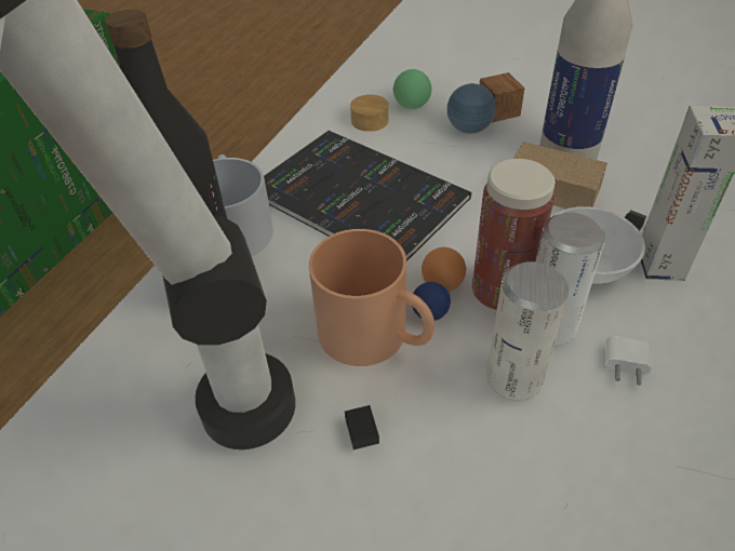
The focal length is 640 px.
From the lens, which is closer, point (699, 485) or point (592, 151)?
point (699, 485)

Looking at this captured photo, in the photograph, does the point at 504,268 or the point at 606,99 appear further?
the point at 606,99

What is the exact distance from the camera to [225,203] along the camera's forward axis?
779 mm

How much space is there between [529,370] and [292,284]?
10.85 inches

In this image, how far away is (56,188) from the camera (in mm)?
1666

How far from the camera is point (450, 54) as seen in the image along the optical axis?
1051 mm

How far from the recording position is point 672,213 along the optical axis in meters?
0.623

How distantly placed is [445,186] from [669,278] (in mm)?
276

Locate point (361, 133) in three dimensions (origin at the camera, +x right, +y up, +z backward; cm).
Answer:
(-0.8, 20.0, -90.0)

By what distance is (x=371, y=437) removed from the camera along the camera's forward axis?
0.557 m

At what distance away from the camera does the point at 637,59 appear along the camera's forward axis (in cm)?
102.1

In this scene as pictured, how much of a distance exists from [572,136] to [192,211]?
53.7cm

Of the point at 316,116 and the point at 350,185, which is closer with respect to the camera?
the point at 350,185

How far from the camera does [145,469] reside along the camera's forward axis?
1.835 feet

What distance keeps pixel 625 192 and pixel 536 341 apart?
35.9cm

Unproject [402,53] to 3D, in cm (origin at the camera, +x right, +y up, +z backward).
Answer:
(5.8, 36.8, -105.8)

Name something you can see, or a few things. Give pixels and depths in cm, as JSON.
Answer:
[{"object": "mug", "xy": [366, 317], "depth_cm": 57.3}, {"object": "cylinder", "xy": [370, 112], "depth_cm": 88.7}, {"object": "ball", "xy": [444, 268], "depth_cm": 65.6}, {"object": "cube", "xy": [505, 95], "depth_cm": 88.3}]

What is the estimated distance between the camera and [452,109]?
2.815 feet
